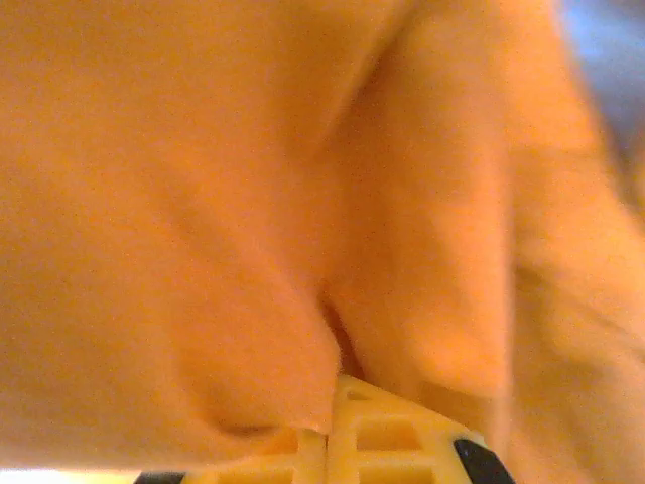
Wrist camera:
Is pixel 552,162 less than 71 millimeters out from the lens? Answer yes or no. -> no
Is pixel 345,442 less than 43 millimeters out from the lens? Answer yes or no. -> no
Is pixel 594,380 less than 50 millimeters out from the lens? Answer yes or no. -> no
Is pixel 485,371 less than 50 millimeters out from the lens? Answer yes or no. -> no
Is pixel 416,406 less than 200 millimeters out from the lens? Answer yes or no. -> yes
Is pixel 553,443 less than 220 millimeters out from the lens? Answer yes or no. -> yes
